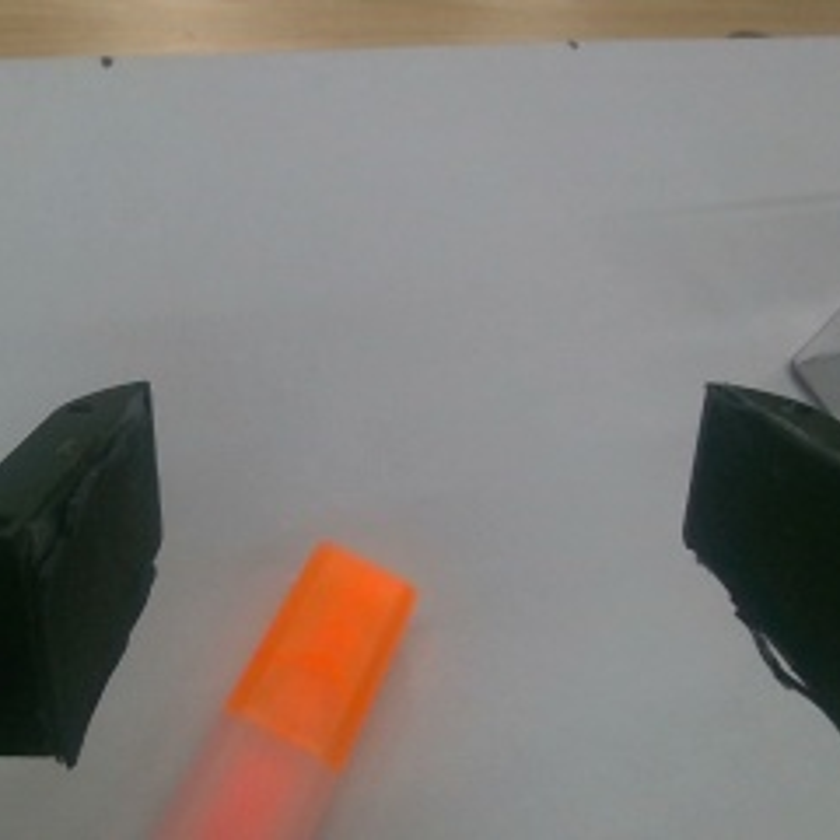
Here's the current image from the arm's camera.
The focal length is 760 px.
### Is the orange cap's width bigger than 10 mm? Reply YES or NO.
YES.

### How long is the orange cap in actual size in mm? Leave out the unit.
37

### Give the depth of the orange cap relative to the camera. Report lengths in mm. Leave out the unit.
142

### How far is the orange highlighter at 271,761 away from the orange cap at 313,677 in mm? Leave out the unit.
17

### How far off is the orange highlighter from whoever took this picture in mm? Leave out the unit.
133

